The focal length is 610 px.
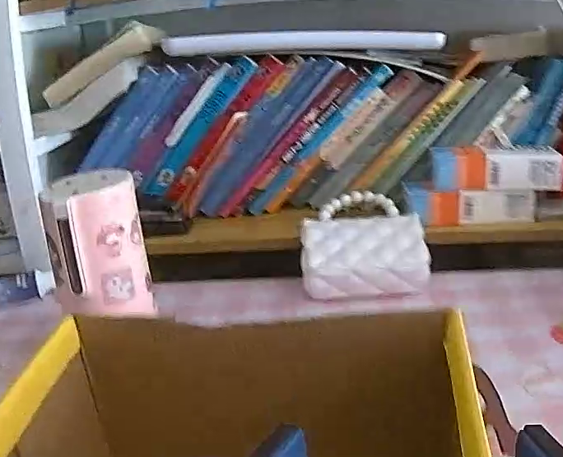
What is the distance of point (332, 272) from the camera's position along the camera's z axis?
0.587 metres

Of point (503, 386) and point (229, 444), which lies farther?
point (503, 386)

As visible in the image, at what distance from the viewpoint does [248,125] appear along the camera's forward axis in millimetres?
710

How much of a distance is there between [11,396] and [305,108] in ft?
1.617

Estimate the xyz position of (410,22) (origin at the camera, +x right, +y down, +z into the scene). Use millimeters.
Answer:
(153, -262, 735)

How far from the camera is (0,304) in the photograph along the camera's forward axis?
26.04 inches

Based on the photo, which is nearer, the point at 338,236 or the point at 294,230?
the point at 338,236

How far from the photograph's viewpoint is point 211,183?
0.737 m

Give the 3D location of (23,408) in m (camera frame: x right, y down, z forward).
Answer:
(-0.142, 0.091, 0.300)

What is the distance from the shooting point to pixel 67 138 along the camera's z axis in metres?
0.749

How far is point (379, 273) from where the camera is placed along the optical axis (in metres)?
0.585

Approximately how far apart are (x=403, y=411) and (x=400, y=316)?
0.064 metres

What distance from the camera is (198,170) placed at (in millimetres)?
728

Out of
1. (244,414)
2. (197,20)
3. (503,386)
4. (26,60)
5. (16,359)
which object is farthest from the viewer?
(197,20)

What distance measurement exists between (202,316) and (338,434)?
27.0cm

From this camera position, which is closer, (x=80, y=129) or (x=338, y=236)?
(x=338, y=236)

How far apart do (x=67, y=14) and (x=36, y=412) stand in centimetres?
56.6

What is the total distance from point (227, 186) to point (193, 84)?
129mm

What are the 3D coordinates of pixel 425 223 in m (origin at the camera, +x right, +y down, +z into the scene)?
(0.158, -0.007, 0.666)

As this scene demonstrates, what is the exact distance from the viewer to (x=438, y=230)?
0.655m

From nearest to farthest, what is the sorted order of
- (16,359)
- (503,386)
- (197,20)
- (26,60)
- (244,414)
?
(244,414), (503,386), (16,359), (26,60), (197,20)

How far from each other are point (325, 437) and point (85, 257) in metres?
0.234

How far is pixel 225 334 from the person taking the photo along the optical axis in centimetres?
35.4
